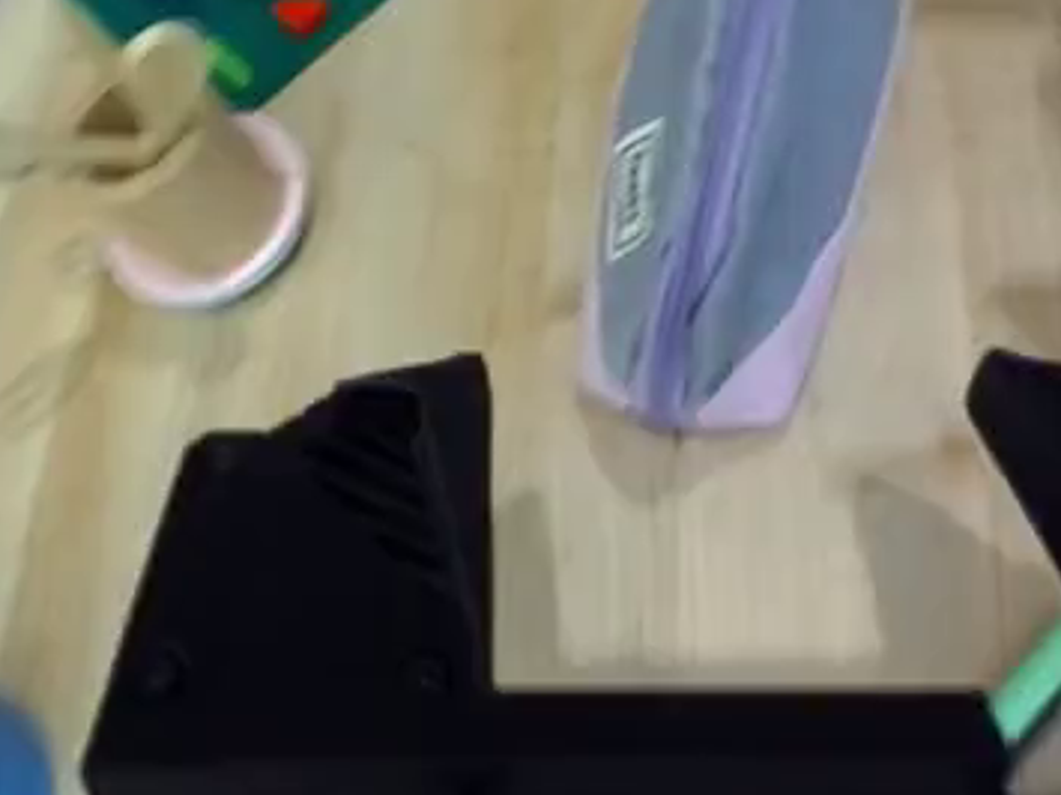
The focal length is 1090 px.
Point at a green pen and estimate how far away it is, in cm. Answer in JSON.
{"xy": [1047, 673], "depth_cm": 29.3}
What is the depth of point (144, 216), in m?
0.361
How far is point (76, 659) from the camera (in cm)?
36.5
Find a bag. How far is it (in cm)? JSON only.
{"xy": [751, 115], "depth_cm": 28.3}
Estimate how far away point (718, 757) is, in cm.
8.8
